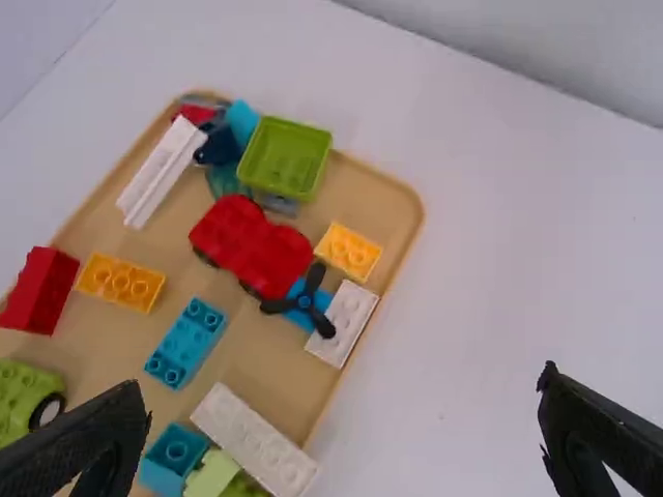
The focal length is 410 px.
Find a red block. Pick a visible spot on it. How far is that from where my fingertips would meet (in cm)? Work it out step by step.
Where the fingertips would meet: at (342, 399), depth ≈ 9.5 cm
Red block: at (39, 291), depth ≈ 30.2 cm
Forward = object depth - fingertip depth = 30.2 - 9.5 = 20.7 cm
Right of the fingertips ≈ -22.8 cm
Down from the fingertips ≈ -0.5 cm
Total distance = √(forward² + right² + down²) = √(20.7² + (-22.8)² + (-0.5)²) = 30.8 cm
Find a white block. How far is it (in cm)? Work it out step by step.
Location: (343, 323)
Edges: (322, 359), (361, 286)
Size in the image = √((361 - 322)² + (359 - 286)²) = 83 px
Actual size ≈ 6.5 cm
Depth = focal length × actual size / size in the image = 410 × 6.5 / 83 = 32.1 cm
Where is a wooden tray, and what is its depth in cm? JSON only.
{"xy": [388, 197], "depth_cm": 36.7}
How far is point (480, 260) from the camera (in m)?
0.352
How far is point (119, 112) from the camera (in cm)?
39.8
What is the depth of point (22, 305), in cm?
29.7
